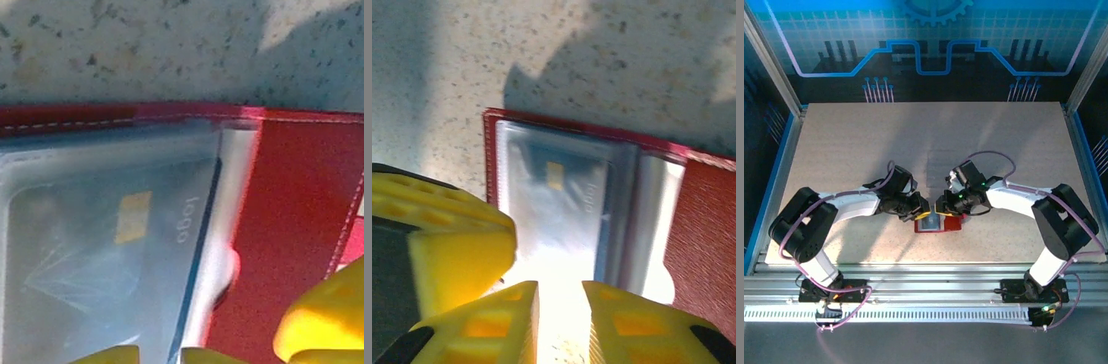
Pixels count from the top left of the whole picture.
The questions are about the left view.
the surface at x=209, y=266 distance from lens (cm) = 13.6
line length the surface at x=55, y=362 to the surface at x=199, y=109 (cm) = 6.5
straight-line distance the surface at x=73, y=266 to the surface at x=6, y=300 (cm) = 1.4
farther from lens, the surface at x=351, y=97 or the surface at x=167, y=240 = surface at x=351, y=97
